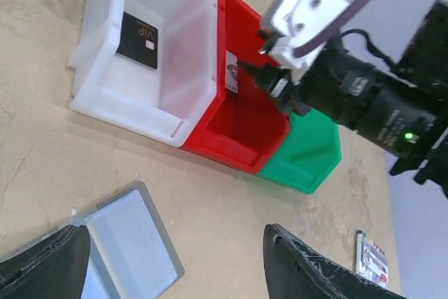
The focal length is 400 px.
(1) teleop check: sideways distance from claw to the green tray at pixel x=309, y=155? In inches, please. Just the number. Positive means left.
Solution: -6.4
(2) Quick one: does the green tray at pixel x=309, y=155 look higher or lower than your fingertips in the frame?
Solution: higher
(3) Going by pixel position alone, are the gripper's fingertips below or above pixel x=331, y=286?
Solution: above
